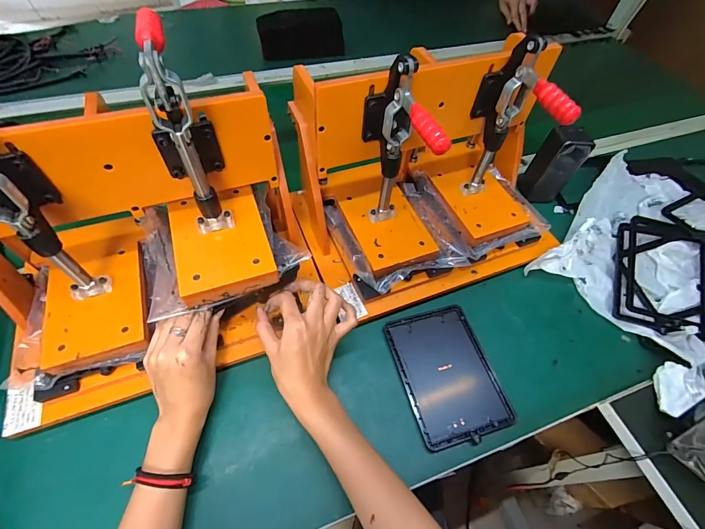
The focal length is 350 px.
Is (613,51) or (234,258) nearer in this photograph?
(234,258)

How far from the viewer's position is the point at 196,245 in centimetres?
40.6

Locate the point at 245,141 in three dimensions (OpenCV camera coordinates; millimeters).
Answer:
(-117, -134, 387)

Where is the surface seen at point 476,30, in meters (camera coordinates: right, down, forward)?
(0.397, -0.751, 1.137)

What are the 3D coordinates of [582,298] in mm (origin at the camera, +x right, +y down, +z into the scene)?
(347, 52, 535)

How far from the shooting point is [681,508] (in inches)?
14.92

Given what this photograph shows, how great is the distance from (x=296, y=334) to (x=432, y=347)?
0.649 ft

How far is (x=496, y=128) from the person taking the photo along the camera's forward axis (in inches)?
18.54

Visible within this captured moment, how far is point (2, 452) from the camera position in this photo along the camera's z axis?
0.384 m

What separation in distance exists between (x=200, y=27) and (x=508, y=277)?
1.285 metres

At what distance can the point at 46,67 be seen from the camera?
0.790m

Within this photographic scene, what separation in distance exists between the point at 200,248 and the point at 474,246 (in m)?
0.371

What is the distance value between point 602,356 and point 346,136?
449mm

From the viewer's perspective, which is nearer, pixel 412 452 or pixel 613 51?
pixel 412 452

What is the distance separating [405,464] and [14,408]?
43.7 centimetres

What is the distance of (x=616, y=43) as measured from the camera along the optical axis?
1.116 meters

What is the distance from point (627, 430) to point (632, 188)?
41.7cm

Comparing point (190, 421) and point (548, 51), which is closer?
point (190, 421)

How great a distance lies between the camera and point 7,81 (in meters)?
0.764

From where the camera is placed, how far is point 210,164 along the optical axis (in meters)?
0.379

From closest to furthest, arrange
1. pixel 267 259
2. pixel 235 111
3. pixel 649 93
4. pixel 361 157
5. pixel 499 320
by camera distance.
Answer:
pixel 235 111 → pixel 267 259 → pixel 361 157 → pixel 499 320 → pixel 649 93

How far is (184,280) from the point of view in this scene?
1.228 ft

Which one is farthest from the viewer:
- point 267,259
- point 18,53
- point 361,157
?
point 18,53
